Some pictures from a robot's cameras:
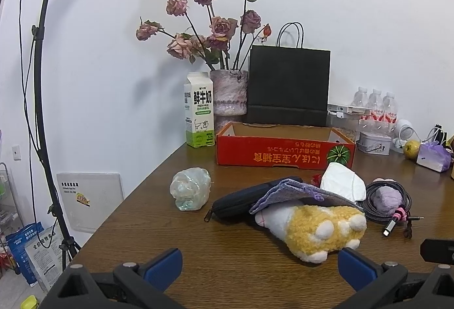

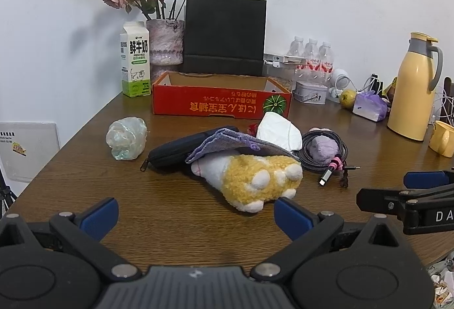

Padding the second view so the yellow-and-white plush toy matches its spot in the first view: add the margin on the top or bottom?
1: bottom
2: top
2
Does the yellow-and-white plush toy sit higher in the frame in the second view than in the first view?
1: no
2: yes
2
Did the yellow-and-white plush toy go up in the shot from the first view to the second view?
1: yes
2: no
1
